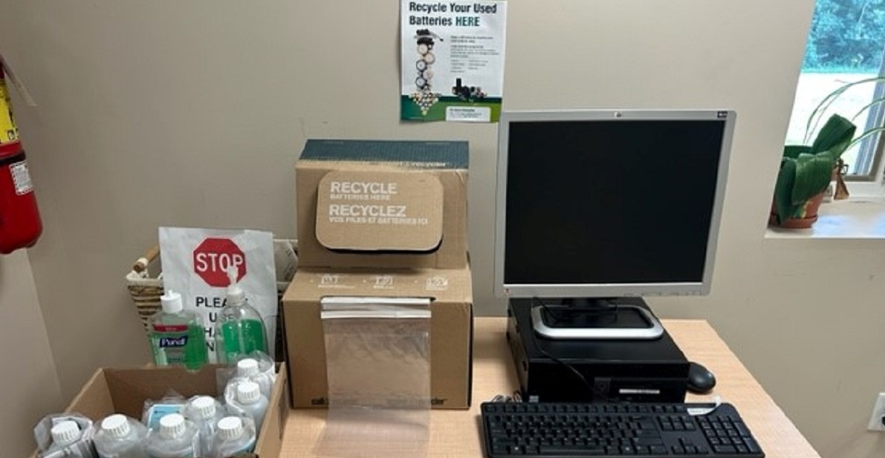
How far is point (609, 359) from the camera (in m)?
1.150
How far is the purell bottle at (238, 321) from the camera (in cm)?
121.9
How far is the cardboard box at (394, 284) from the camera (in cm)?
112.2
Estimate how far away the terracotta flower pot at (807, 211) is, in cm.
154.8
